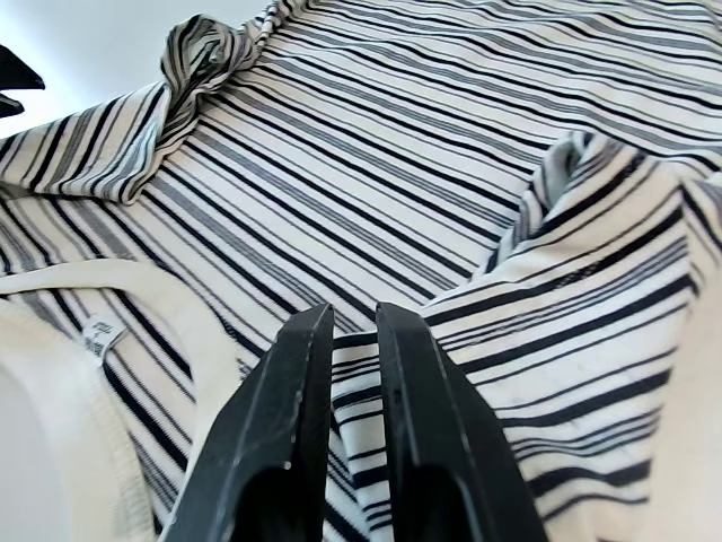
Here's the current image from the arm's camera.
1. The spot at pixel 333,87 is it farther from camera than the spot at pixel 412,296? Format: JSON
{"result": true}
2. Looking at this photo, what's the depth of the spot at pixel 139,435? (Unit: mm) Format: JSON
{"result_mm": 119}
3. Give me the range from the camera to the spot at pixel 536,34. (Unit: mm) Format: JSON
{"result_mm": 198}
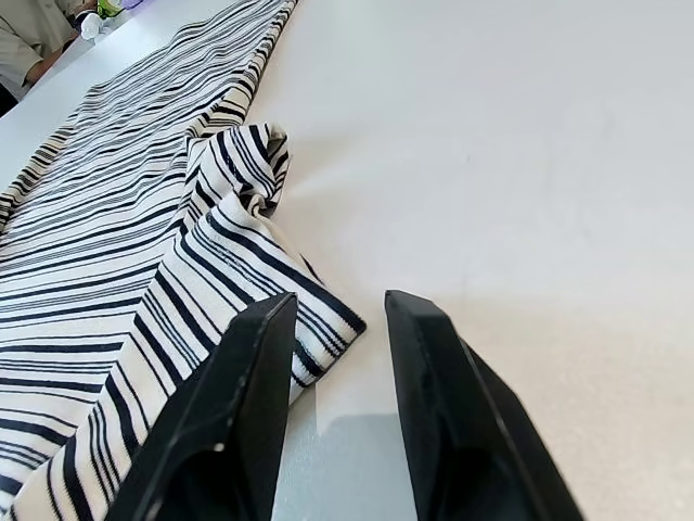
4. The spot at pixel 222,109 is it farther from camera than the spot at pixel 665,295? Format: JSON
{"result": true}
5. Looking at this photo, what's the depth of the spot at pixel 539,340? (Unit: mm) Format: JSON
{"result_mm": 93}
6. Give me the range from the camera to the spot at pixel 592,318. (Unit: mm) Format: JSON
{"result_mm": 90}
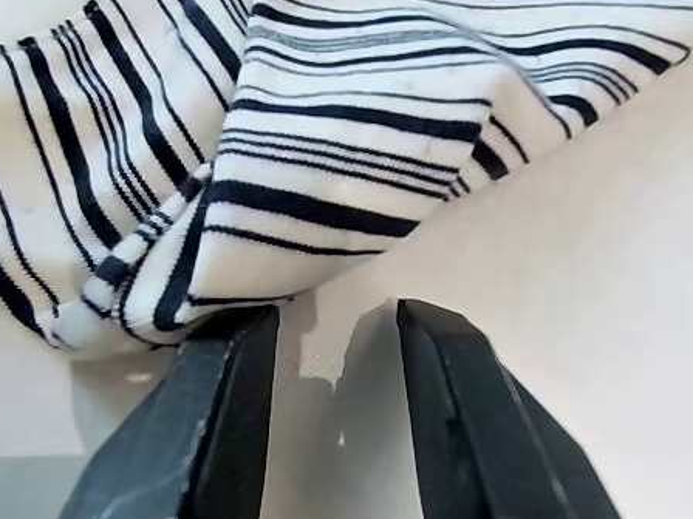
7. The spot at pixel 143,170 is it farther from camera than the spot at pixel 447,322? Format: JSON
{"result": true}
8. Looking at this photo, what's the depth of the spot at pixel 372,164? (Unit: mm) Format: JSON
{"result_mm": 82}
9. Give me the range from the camera to the spot at pixel 566,300. (Unit: mm) Format: JSON
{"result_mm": 111}
